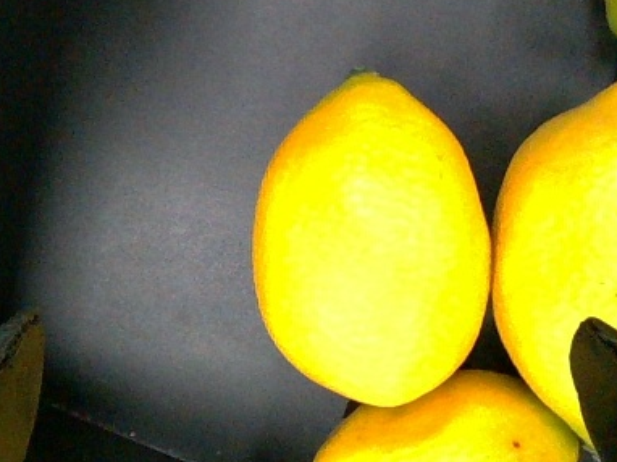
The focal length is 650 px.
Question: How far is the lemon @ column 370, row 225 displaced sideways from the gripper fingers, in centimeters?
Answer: 1.9 centimeters to the right.

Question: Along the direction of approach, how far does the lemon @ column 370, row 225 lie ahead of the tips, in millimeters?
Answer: 49 millimeters.

